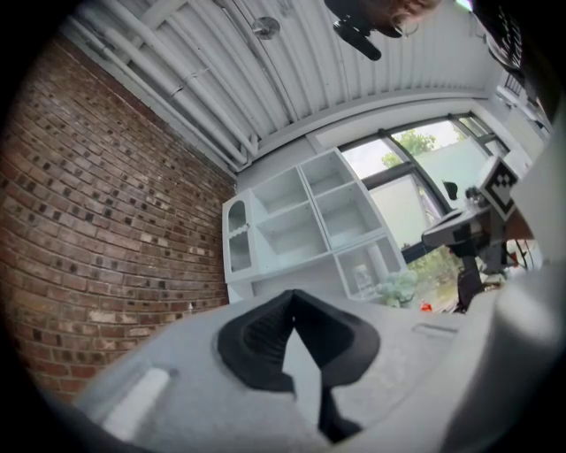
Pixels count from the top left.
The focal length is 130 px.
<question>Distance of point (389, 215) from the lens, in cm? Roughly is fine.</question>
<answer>around 113 cm</answer>
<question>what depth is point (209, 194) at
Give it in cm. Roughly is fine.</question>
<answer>around 104 cm</answer>
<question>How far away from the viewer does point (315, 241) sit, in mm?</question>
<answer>around 875 mm</answer>
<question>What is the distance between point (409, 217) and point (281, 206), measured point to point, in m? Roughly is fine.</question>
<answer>around 1.27 m</answer>
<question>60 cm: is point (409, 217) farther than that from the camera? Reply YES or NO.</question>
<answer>YES</answer>
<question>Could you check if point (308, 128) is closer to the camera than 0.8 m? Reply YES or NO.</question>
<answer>NO</answer>
